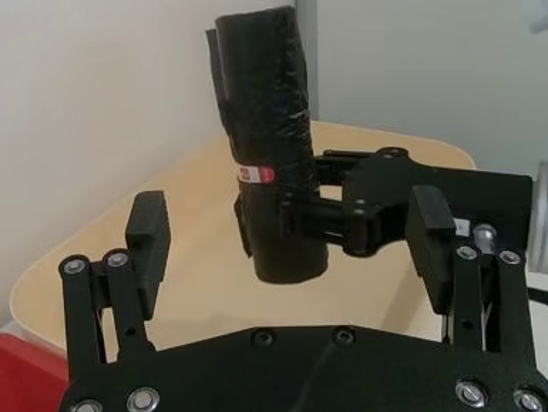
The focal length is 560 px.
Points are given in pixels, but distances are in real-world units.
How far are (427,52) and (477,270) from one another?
592 millimetres

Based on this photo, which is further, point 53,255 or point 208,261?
point 208,261

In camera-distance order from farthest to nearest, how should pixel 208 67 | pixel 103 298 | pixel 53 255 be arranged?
1. pixel 208 67
2. pixel 53 255
3. pixel 103 298

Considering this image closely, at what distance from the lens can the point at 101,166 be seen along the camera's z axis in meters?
0.489

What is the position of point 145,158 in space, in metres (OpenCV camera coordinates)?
(-0.123, -0.045, 0.535)

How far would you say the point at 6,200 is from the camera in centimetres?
41.5

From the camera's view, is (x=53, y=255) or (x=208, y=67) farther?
(x=208, y=67)

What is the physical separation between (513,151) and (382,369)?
0.662 m

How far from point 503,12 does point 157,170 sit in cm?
43.4

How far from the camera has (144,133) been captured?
1.727 feet

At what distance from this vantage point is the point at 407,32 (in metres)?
0.689

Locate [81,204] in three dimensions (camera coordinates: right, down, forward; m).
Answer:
(-0.164, -0.002, 0.479)

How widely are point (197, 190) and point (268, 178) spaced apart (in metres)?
0.246

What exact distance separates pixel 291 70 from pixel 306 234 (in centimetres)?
8.4

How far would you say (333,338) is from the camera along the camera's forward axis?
0.132 m

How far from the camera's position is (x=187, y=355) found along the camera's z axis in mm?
127

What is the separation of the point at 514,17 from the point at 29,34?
0.523 m

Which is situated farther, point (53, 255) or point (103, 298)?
point (53, 255)

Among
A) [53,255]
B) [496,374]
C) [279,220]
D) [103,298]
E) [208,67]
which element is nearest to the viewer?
[496,374]

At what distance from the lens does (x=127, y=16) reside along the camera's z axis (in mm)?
470

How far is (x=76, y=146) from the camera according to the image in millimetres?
459

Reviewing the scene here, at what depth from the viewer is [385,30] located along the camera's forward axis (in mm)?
700

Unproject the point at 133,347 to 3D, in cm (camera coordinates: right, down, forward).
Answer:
(-3.4, 3.4, 14.0)
